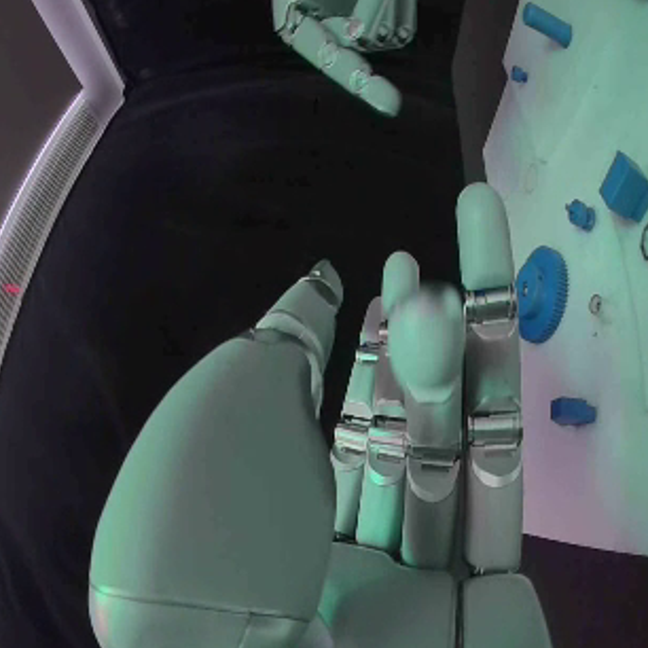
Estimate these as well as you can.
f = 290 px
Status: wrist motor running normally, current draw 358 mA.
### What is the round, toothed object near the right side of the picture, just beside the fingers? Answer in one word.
Gear

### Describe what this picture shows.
A pale robotic hand reaches forward over a dark area, with part of another robotic hand at the top and a light table holding blue parts on the right.

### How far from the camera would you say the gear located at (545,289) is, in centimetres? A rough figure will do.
Close to 18 cm.

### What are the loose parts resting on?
They are on a light-coloured tabletop.

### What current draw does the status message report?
The reported current draw is 358 mA.

